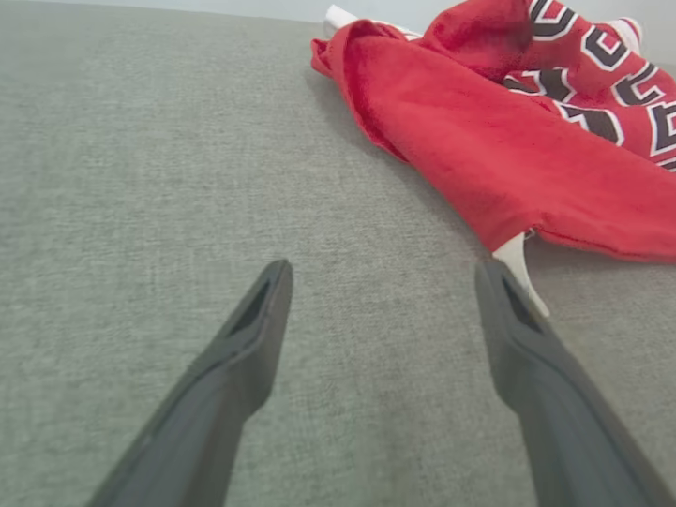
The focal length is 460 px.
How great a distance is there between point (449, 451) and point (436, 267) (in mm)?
70

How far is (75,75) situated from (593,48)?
26.3 cm

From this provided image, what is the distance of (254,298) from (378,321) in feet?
0.23

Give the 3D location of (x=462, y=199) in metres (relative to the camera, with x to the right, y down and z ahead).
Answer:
(0.054, -0.023, 0.190)

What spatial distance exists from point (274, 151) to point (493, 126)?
10.3 centimetres

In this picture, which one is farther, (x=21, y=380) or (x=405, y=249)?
(x=405, y=249)

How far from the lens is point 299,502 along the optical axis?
0.12 m

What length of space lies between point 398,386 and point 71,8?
1.057ft

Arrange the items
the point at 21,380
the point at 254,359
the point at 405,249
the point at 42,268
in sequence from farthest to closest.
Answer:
1. the point at 405,249
2. the point at 42,268
3. the point at 21,380
4. the point at 254,359

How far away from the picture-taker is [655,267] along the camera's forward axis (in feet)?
0.66

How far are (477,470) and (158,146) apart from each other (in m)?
0.18

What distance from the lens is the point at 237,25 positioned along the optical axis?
0.33m

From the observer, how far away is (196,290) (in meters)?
0.15

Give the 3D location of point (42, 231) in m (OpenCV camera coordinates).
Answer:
(-0.100, -0.008, 0.161)

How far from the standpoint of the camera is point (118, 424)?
0.12 metres

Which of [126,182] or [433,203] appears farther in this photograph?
[433,203]

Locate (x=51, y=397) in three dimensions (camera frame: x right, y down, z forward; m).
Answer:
(-0.078, 0.039, 0.127)

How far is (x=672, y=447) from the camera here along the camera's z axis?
0.477 feet

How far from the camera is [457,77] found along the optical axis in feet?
0.69

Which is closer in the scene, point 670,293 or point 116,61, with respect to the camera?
point 670,293

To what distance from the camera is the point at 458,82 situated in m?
0.21

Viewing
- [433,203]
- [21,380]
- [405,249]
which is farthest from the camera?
[433,203]

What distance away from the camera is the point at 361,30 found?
22.3 cm
